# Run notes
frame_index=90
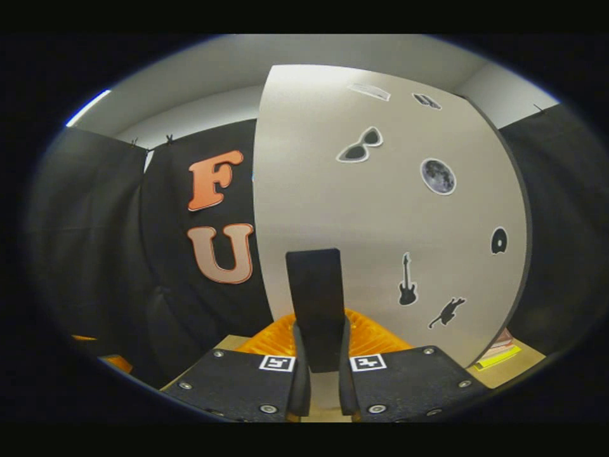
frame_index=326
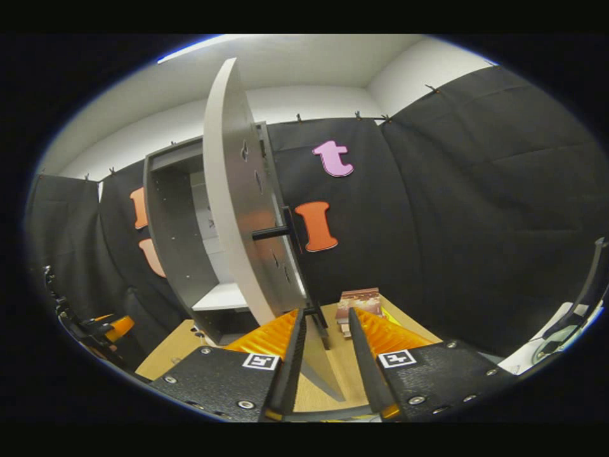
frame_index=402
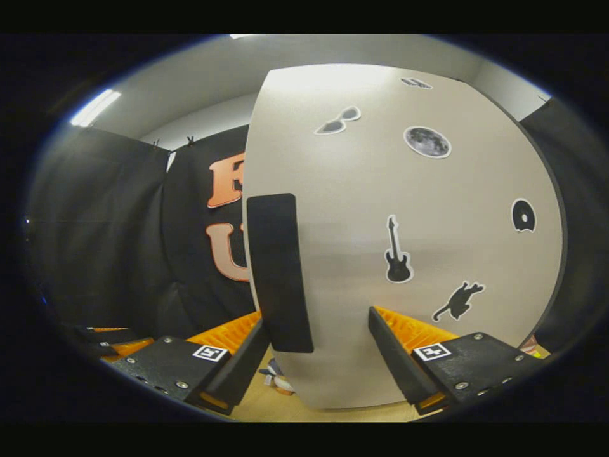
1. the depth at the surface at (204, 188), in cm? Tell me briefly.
72.2 centimetres, roughly.
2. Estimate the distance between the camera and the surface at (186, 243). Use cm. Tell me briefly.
Approximately 76.8 centimetres.
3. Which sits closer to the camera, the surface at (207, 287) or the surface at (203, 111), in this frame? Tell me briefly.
The surface at (207, 287) is nearer the lens.
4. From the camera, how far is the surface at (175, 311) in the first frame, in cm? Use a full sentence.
The surface at (175, 311) in the first frame sits about 83.2 centimetres away.
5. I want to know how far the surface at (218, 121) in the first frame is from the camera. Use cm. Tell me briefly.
Maybe 105.3 centimetres.
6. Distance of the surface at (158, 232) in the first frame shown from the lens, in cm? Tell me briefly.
Around 84.7 centimetres.
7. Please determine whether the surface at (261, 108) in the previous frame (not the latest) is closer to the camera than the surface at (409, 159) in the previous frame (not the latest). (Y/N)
N.
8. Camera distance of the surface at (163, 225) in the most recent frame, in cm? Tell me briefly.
It's 77.4 centimetres away.
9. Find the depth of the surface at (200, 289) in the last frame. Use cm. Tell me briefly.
76.7 centimetres, roughly.
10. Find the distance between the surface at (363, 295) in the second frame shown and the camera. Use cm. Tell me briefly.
That's 88.3 centimetres.
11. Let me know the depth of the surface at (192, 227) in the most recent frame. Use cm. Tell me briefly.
Around 75.8 centimetres.
